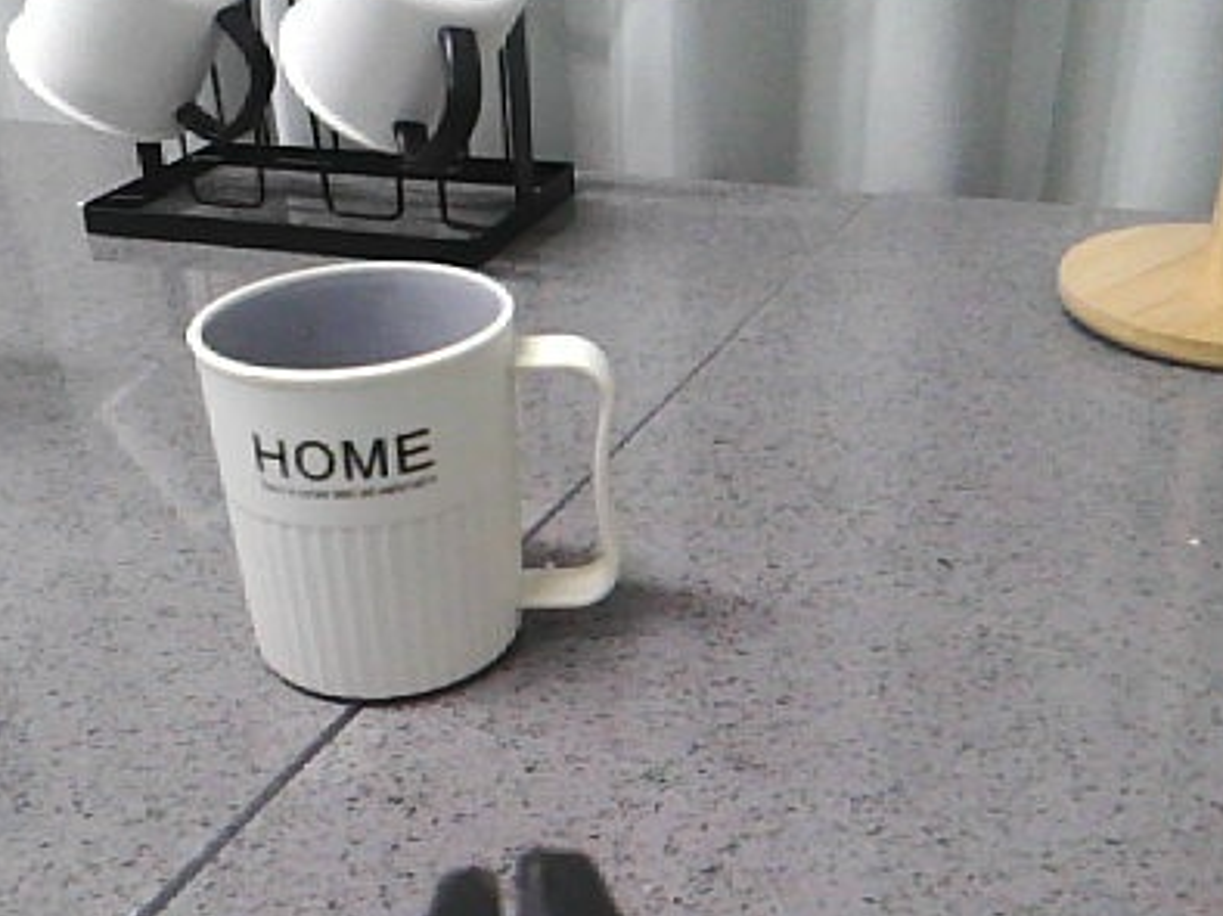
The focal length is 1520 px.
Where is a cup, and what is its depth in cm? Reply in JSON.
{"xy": [361, 380], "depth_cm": 35.6}
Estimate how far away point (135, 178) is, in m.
0.854
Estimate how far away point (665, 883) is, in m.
0.339
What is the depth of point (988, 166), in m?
0.773
